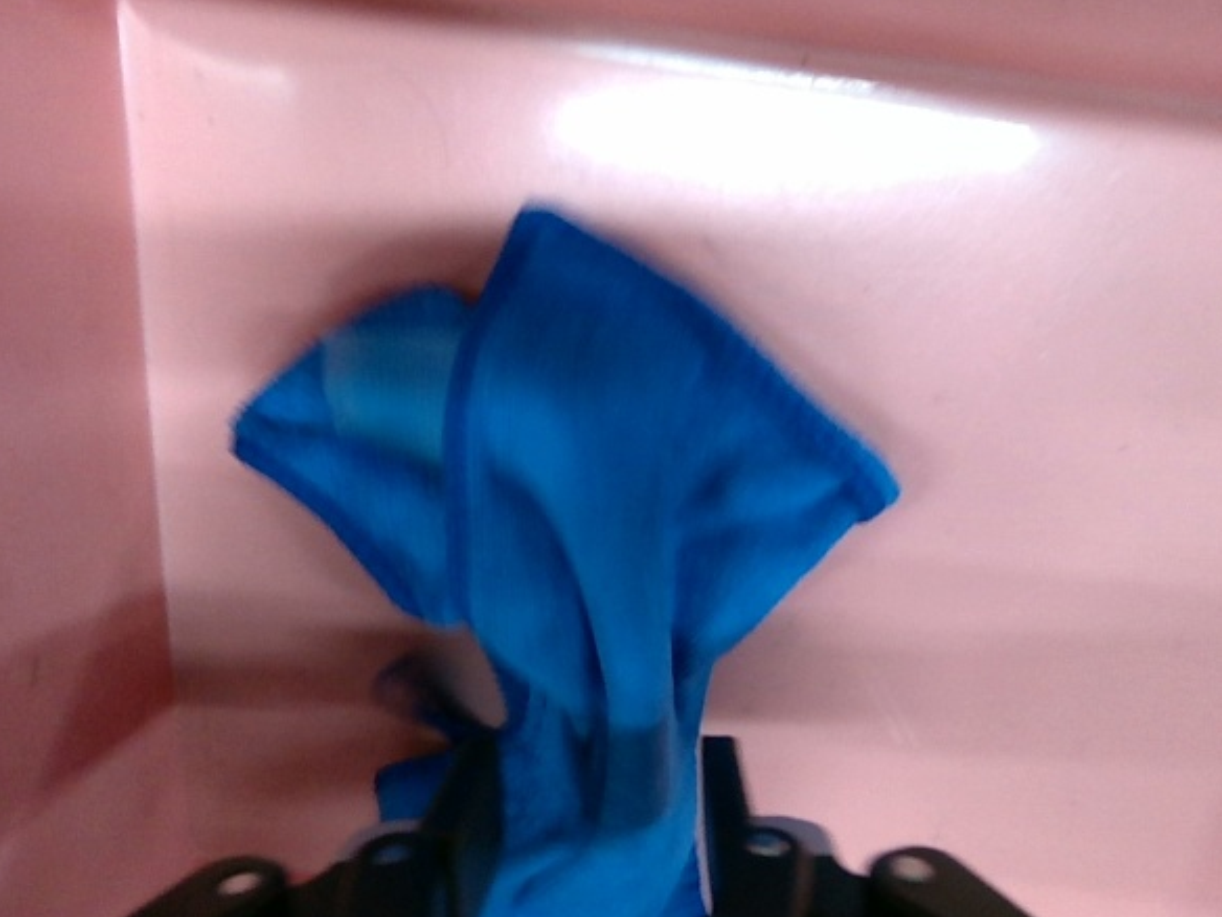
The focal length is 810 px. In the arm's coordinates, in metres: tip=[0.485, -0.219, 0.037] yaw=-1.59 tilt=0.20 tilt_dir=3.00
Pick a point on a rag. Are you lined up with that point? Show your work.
Rag: pixel (584, 503)
Going straight down, the gripper lands at: (598, 779)
Error right in the image ≈ -0.001 m
Error up in the image ≈ 0.057 m
Image right, in the arm's axes = (cos(yaw), sin(yaw)) = (cos(-1.59), sin(-1.59)) = (-0.019, -1.000)
Image up, in the arm's axes = (-sin(yaw), cos(yaw)) = (1.000, -0.019)
Move = error right * image right + error up * image up = -0.001 * (-0.019, -1.000) + 0.057 * (1.000, -0.019) = (0.057, 0.000) m
Goal = tip + move = (0.485, -0.219) + (0.057, 0.000) = (0.542, -0.219) m
Distance to move = sqrt(0.057^2 + 0.000^2) = 0.057 m
Lined up (within 0.02 m)? 0.057 >= 0.02, so no
